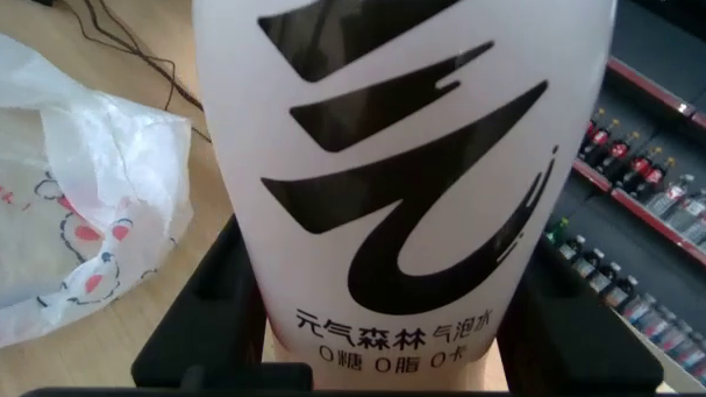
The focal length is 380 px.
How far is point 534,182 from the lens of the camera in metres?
0.062

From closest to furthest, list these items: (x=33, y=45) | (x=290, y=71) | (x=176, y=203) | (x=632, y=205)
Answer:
(x=290, y=71), (x=176, y=203), (x=33, y=45), (x=632, y=205)

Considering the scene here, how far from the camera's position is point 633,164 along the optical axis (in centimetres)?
169.8

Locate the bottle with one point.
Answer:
(406, 164)

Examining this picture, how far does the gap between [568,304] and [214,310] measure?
0.234ft

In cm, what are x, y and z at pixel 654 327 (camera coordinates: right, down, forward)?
(116.8, 50.1, 147.9)

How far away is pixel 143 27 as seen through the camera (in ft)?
2.191

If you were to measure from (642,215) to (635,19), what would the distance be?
2.947 ft

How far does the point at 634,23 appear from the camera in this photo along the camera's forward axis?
5.647 ft

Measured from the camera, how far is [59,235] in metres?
0.272

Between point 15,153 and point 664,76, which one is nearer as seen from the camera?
point 15,153

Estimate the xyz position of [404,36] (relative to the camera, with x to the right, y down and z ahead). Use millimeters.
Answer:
(6, -20, 47)

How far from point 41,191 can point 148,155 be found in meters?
0.084

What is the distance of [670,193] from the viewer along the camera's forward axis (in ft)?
5.372

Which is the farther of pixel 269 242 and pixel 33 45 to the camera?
pixel 33 45

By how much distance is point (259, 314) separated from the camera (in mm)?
89

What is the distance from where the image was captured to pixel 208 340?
2.72 inches

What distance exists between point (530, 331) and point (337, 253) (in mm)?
45
